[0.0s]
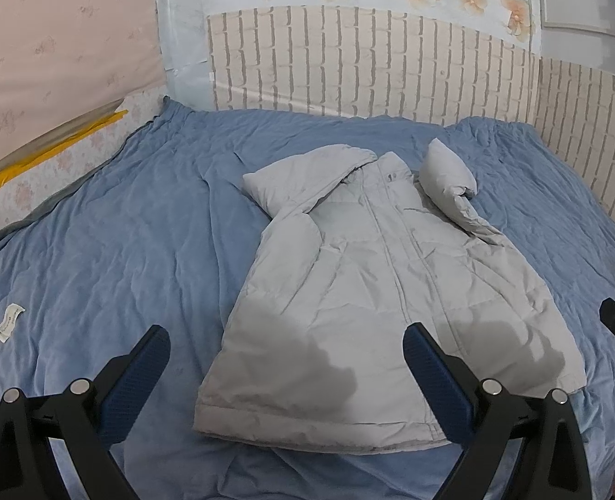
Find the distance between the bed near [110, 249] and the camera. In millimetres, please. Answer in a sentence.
From the lens, the bed near [110, 249] is about 579 millimeters away.
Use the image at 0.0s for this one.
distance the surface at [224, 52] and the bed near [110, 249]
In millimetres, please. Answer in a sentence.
The vector from the surface at [224, 52] to the bed near [110, 249] has a length of 1167 millimeters.
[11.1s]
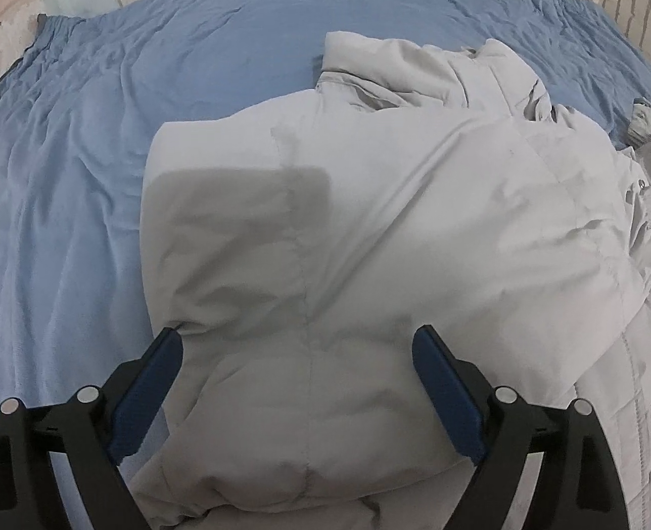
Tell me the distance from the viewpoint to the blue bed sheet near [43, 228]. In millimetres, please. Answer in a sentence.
By my estimate, the blue bed sheet near [43, 228] is 247 millimeters from the camera.
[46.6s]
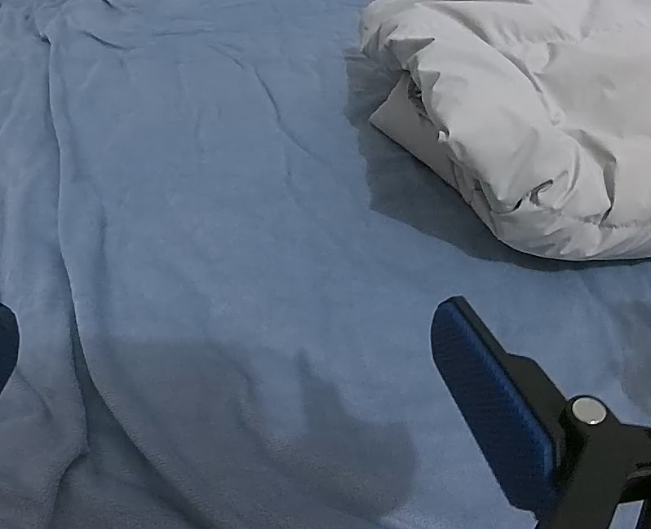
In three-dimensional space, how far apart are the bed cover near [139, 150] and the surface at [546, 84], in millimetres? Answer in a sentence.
The direct distance between the bed cover near [139, 150] and the surface at [546, 84] works out to 334 millimeters.
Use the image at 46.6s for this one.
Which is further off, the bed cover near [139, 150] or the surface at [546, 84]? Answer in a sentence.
Ranking the bed cover near [139, 150] and the surface at [546, 84] by depth, the farther comes out as the bed cover near [139, 150].
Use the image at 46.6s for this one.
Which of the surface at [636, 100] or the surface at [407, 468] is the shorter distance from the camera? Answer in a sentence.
Of the surface at [407, 468] and the surface at [636, 100], the one nearer the lens is the surface at [407, 468].
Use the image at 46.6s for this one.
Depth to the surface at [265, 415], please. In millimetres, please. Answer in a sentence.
The distance from the camera to the surface at [265, 415] is 253 millimeters.
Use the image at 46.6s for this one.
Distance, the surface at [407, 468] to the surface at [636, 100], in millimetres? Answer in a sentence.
The distance of the surface at [407, 468] from the surface at [636, 100] is about 268 millimeters.
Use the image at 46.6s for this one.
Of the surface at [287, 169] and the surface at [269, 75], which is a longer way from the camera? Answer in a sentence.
As for the surface at [287, 169] and the surface at [269, 75], the farther away is the surface at [269, 75].
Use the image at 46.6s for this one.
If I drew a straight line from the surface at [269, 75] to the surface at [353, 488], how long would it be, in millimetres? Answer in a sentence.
The real-world distance between the surface at [269, 75] and the surface at [353, 488] is approximately 431 millimeters.
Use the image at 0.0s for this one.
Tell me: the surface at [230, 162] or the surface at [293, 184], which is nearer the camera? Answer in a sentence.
Weighing the surface at [230, 162] against the surface at [293, 184] for camera distance, the nearer is the surface at [293, 184].
